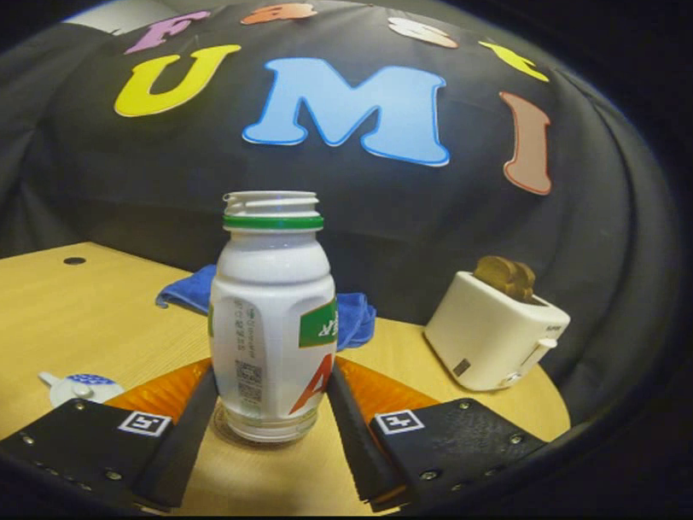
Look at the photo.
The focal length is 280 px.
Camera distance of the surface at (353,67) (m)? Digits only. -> 0.36
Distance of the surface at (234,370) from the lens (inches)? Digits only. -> 4
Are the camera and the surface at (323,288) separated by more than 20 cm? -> No.
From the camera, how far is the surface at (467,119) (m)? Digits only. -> 0.40
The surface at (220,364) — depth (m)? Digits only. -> 0.10
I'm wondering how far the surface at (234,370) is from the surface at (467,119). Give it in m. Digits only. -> 0.53
